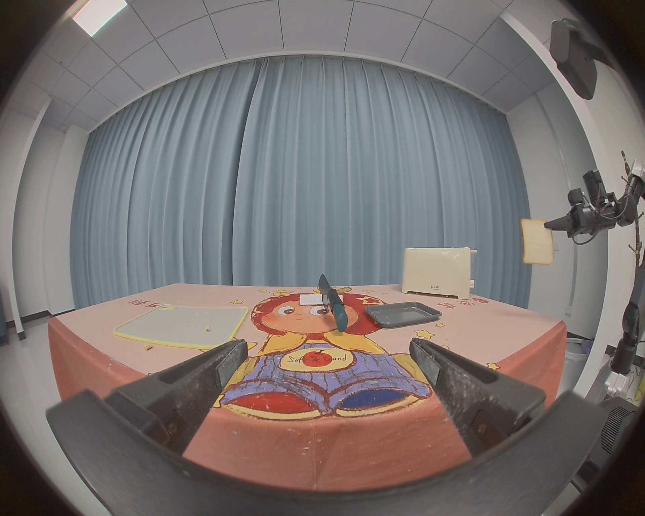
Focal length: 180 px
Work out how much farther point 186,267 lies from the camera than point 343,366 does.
950 mm
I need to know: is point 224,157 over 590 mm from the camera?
yes
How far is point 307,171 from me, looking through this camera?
1178 mm
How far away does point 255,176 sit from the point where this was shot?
1184 mm
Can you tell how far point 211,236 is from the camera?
1143 mm
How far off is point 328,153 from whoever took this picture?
1189 mm
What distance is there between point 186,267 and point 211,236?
344 mm
